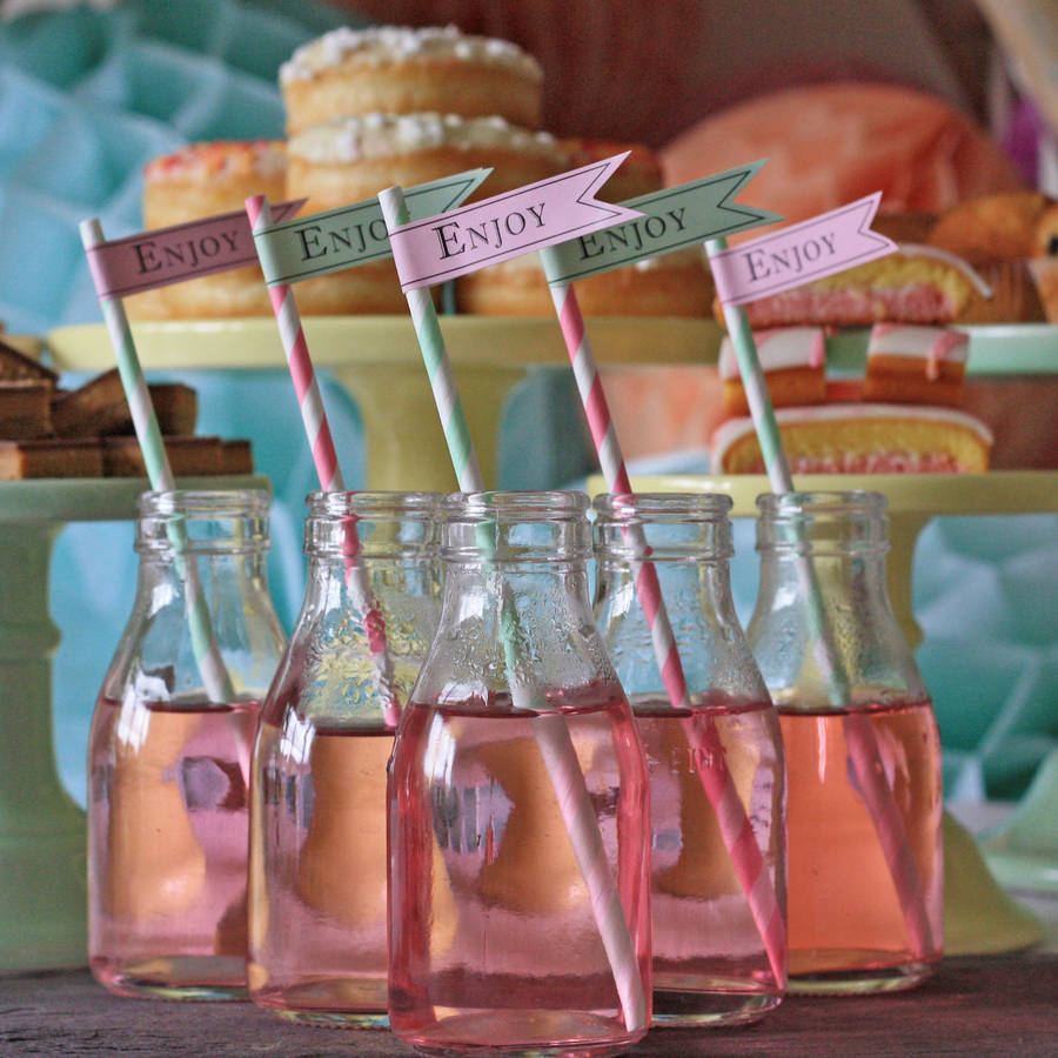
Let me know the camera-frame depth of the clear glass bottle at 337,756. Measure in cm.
63.0 centimetres.
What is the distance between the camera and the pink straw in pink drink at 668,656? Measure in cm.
62.6 centimetres.
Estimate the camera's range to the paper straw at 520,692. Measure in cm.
59.3 centimetres.
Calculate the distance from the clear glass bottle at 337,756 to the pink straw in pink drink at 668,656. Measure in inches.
3.4 inches.
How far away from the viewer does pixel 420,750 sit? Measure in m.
0.596 metres.
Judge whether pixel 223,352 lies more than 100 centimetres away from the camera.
Nope.
